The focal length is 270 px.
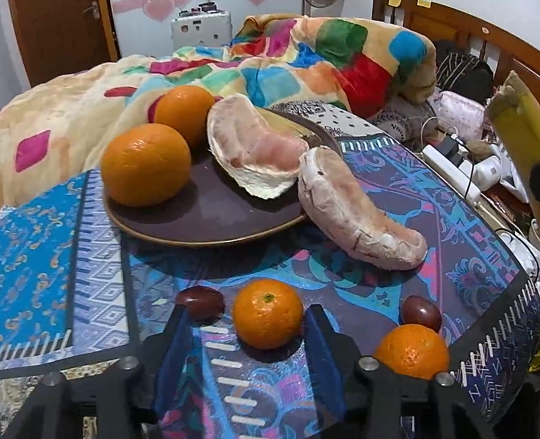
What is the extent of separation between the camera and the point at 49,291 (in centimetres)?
14.1

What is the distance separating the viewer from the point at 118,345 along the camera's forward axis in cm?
11.9

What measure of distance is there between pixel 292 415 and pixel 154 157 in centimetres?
16.2

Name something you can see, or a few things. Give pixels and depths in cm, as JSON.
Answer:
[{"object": "dark plate", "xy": [203, 218], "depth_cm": 17.8}, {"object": "small orange", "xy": [267, 312], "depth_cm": 11.0}]

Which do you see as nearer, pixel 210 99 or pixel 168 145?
pixel 168 145

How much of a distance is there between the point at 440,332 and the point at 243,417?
0.116 metres

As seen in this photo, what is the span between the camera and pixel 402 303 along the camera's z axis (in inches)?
5.48

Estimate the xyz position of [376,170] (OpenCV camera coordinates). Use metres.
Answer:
(0.096, -0.045, 0.229)

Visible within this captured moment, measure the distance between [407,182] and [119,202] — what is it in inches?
9.10

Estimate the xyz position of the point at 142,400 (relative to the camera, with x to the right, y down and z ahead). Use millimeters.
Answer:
(-35, 50, 56)

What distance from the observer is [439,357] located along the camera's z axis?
88 millimetres

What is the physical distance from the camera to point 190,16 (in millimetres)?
1247

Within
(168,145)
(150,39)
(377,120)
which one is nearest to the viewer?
(168,145)

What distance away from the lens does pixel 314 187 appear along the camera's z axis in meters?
0.140

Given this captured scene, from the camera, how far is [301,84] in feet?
1.696

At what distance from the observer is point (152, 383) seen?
63 mm

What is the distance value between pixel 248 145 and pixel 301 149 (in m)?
0.039

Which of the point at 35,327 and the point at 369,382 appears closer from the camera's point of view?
the point at 369,382
